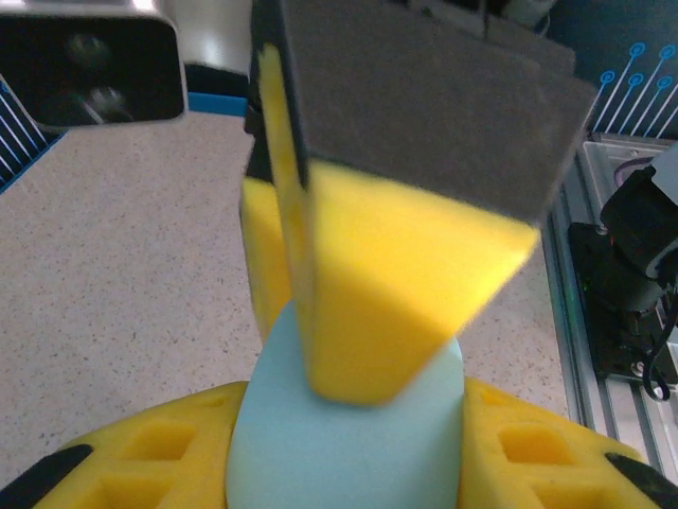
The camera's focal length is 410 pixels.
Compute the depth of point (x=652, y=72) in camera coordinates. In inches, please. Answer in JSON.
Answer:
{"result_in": 21.6}
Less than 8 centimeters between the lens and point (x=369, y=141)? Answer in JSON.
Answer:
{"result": true}
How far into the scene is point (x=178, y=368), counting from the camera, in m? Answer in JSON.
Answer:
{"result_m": 0.390}
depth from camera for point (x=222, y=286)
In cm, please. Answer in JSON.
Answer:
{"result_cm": 45.1}
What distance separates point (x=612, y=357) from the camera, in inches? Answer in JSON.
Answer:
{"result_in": 15.1}
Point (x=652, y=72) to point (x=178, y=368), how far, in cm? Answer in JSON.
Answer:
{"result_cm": 69.1}
